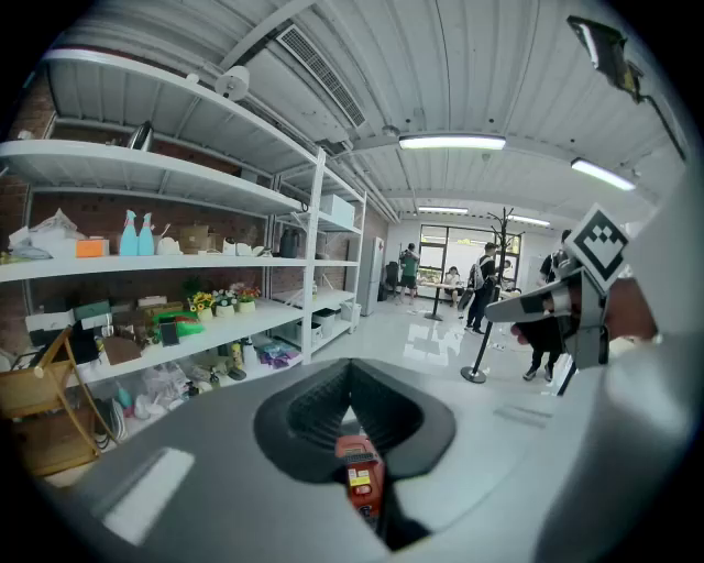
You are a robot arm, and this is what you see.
shallower of the spot at pixel 487,186 and the spot at pixel 442,273:
The spot at pixel 487,186.
distance from camera to the spot at pixel 347,432:
1.8 feet.
estimated 3D distance, the spot at pixel 273,278 to the spot at pixel 442,273:
17.0 feet.
the spot at pixel 260,191 ↔ the spot at pixel 304,199 distance:
4.0 feet.
the spot at pixel 273,278 depth:
5.6 feet.
depth difference (the spot at pixel 337,177 farther than the spot at pixel 260,191):
2.0 feet.
